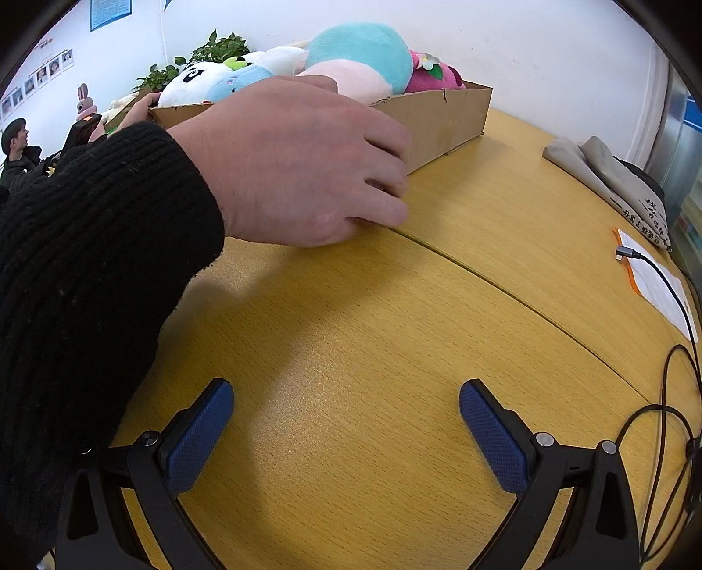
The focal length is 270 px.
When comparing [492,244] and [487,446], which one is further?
[492,244]

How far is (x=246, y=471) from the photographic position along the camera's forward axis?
0.305ft

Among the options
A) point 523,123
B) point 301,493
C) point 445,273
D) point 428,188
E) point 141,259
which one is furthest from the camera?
point 523,123

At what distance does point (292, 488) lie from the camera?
0.09m

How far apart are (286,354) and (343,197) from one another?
0.08 metres

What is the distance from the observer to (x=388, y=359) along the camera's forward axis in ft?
0.41

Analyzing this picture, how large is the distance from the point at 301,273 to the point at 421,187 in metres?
0.14

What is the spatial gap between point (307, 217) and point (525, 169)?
13.33 inches

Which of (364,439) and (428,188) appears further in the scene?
(428,188)

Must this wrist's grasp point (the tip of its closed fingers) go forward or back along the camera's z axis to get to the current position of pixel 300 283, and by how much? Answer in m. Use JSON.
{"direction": "forward", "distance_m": 0.024}

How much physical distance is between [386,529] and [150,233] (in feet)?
0.45

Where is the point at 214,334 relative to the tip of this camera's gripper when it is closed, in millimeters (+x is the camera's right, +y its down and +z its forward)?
(-73, -18, 5)

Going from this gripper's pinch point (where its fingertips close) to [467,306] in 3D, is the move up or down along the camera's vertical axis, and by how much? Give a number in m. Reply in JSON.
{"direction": "up", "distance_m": 0.034}

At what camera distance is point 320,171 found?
11.1 centimetres

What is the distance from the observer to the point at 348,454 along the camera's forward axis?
0.326 feet

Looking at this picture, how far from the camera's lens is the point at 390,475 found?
9.3 centimetres

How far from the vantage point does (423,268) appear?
6.30 inches

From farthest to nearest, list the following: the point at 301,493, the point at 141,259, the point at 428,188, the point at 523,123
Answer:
the point at 523,123, the point at 428,188, the point at 301,493, the point at 141,259

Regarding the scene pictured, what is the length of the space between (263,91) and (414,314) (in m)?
0.13

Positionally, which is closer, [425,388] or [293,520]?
[293,520]

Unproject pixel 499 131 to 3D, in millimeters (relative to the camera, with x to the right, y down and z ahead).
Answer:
(296, -331, 385)

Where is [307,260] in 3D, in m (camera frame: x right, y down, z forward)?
(-0.024, -0.025, 0.164)

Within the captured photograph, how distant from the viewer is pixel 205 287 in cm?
15.3

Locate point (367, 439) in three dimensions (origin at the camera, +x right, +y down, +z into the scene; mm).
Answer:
(9, 58, 103)

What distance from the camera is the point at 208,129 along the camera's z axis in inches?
3.13

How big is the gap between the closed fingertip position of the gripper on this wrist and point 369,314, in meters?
0.03

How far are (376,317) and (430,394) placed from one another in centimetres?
4.9
